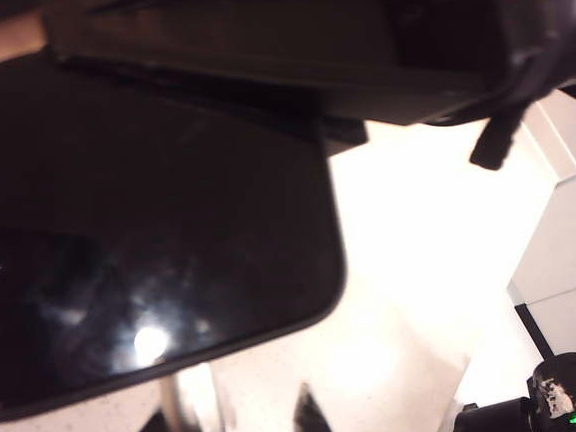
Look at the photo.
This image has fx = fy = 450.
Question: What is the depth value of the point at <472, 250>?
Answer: 47.4cm, roughly.

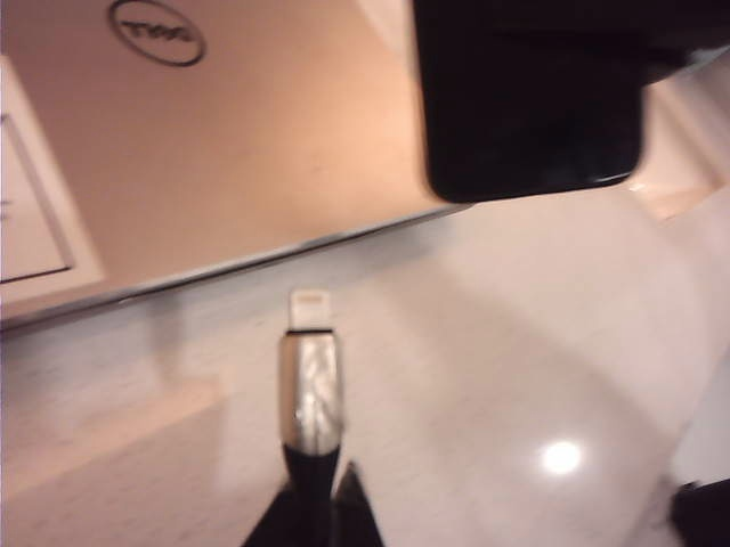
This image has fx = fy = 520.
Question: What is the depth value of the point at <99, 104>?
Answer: 18.9cm, roughly.

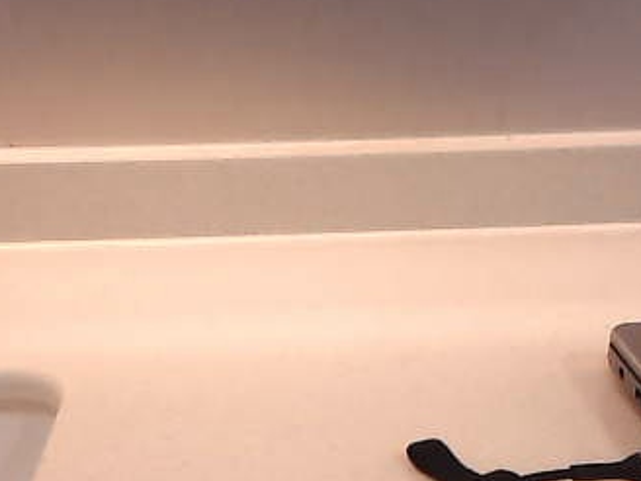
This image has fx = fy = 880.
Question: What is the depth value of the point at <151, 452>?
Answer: 32.3cm, roughly.

